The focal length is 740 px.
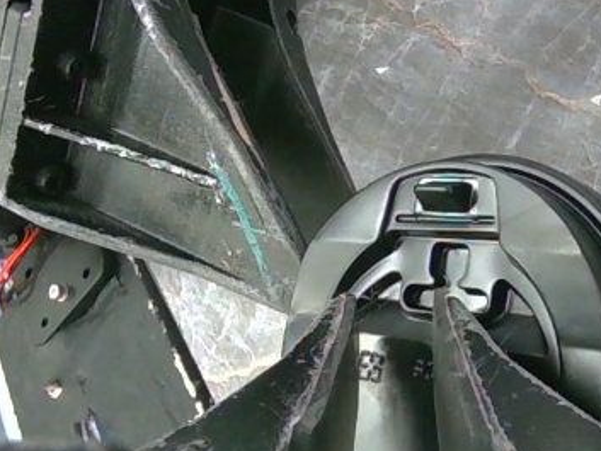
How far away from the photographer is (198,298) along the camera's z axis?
1.226 feet

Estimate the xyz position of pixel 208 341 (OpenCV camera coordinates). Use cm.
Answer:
(-4.3, 5.5, 36.1)

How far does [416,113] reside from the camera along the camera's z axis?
318 millimetres

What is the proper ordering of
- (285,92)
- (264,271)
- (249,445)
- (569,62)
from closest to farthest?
(249,445) < (264,271) < (285,92) < (569,62)

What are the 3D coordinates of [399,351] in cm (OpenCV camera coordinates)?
(2.0, 2.5, 14.6)

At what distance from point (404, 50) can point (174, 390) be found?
19.5 cm

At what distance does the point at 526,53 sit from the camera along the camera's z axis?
0.29 meters

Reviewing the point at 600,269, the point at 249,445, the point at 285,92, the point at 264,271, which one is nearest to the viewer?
the point at 249,445

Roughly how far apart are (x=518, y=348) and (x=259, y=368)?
0.700 ft

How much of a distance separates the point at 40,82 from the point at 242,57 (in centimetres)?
5.6

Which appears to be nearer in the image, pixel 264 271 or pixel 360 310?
pixel 360 310

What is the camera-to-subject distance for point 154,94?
18.8cm

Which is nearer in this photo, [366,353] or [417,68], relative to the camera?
[366,353]

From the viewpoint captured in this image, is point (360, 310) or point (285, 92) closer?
point (360, 310)

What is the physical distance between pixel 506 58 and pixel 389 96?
5.8 cm

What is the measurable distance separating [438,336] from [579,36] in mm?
196

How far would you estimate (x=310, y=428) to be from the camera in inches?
3.26

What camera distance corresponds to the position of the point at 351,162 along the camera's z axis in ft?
1.09

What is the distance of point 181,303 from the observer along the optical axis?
1.251ft

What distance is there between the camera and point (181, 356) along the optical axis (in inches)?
14.59

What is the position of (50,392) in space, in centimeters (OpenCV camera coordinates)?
(-13.3, 9.0, 41.8)

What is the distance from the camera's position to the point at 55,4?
0.18 metres

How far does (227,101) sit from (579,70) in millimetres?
159
